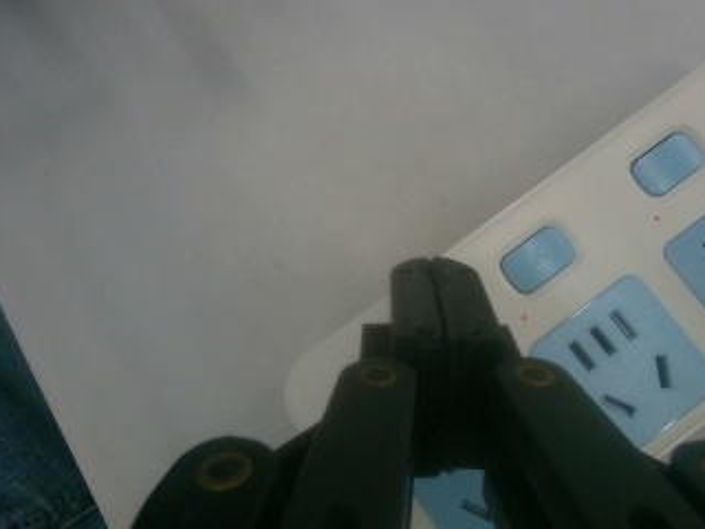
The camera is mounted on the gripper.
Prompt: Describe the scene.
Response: A dark gripper with its jaws closed is held over a white power strip with blue switches and sockets. The strip lies at an angle on a plain pale surface. Some dark blue material shows at the lower left.

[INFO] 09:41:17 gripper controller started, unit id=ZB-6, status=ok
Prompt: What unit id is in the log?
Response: The unit id in the log is ZB-6.

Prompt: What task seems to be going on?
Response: The gripper seems to be reaching toward a power strip, perhaps to press one of its switches.

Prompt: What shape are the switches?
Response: Rectangles with rounded corners

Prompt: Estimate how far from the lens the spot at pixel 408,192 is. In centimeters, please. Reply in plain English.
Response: It's roughly 15.7 cm from the lens.

